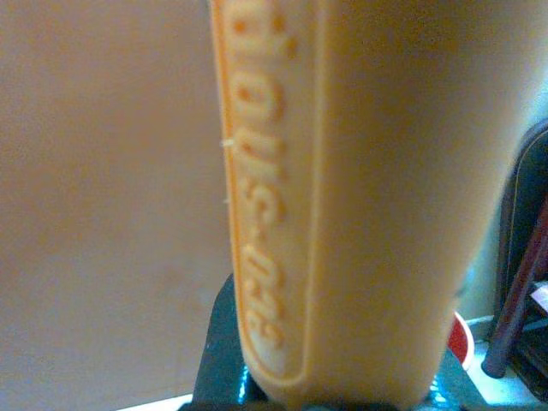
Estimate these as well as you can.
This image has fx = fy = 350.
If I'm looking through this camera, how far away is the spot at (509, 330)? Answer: 78.2 cm
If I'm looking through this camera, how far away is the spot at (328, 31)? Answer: 4.1 cm
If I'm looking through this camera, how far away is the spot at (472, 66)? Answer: 4.1 cm
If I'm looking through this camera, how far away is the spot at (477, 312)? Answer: 84.7 cm
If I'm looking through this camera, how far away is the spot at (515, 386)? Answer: 80.7 cm
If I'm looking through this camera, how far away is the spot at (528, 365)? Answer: 80.9 cm
